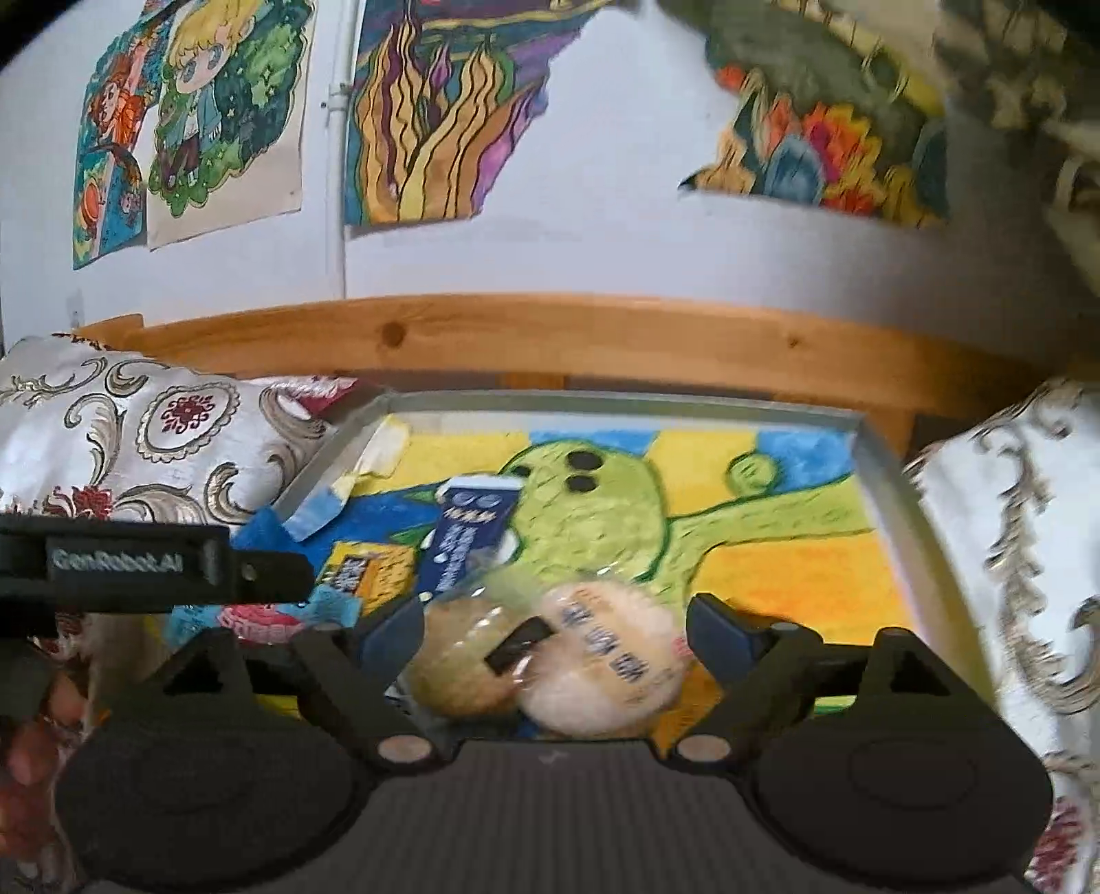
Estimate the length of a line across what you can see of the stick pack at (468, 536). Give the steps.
Physical size: about 3.8 cm
Opposite edges: (434, 527), (500, 545)
Size in pixels = sqrt((500 - 434)^2 + (545 - 527)^2) = 68 px
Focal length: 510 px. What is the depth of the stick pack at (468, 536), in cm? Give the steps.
Depth = focal length * physical size / size in pixels = 510 * 3.8 / 68 = 28.5 cm
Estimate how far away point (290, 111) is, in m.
0.347
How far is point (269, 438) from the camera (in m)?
0.290
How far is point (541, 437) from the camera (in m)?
0.350
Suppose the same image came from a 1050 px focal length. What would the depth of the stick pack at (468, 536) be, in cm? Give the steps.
Depth = focal length * physical size / size in pixels = 1050 * 3.8 / 68 = 58.7 cm
